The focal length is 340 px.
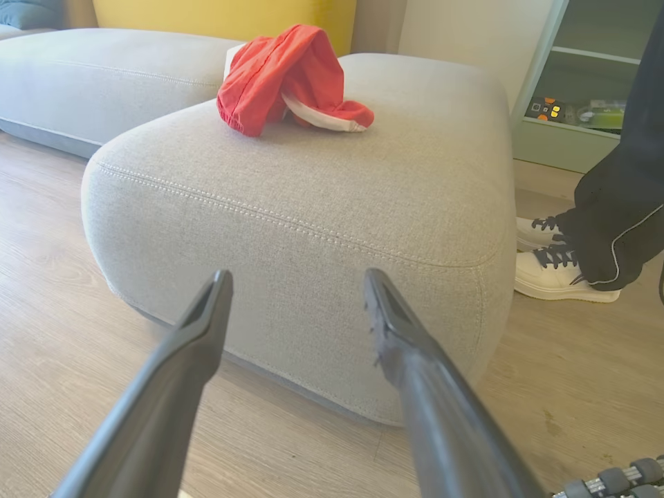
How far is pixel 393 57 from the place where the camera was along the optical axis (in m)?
1.015

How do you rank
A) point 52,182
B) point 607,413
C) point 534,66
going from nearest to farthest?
1. point 607,413
2. point 52,182
3. point 534,66

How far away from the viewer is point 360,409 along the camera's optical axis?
0.422 meters

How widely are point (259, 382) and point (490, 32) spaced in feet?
5.154

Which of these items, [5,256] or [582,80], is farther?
[582,80]

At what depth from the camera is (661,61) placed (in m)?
0.530

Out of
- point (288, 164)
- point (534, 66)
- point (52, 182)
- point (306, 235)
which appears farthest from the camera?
point (534, 66)

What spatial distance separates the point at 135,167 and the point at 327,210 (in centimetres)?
25.5

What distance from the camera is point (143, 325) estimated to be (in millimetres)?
636

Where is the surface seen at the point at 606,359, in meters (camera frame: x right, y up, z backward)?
(0.542, -0.219, -0.698)

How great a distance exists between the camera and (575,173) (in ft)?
4.741

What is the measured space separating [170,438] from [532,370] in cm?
74.7

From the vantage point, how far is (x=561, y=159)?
1456 mm

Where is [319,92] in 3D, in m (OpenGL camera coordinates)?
(-0.016, 0.195, -0.418)

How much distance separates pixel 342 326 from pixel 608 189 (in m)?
0.652

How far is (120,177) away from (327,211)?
27.2cm

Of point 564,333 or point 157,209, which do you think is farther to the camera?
point 564,333

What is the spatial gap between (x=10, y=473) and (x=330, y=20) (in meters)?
1.393

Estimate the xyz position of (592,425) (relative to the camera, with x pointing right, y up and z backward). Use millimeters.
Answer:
(431, -294, -582)

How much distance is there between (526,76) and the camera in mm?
1393

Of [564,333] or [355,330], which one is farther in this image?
[564,333]

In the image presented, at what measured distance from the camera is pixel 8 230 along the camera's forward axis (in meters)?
0.789

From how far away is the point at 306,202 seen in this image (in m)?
0.347
